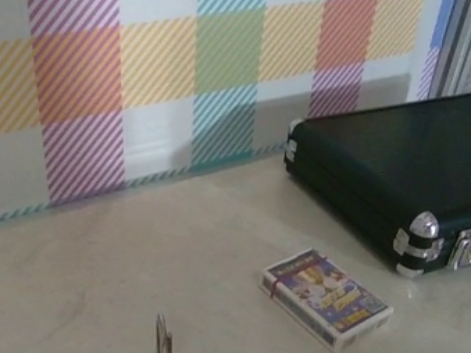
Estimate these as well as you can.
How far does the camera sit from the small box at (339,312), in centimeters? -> 41.3 centimeters
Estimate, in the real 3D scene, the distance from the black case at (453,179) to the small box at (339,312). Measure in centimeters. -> 17.7 centimeters
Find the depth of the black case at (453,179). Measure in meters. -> 0.484 meters
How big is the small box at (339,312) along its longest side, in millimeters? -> 89 millimeters
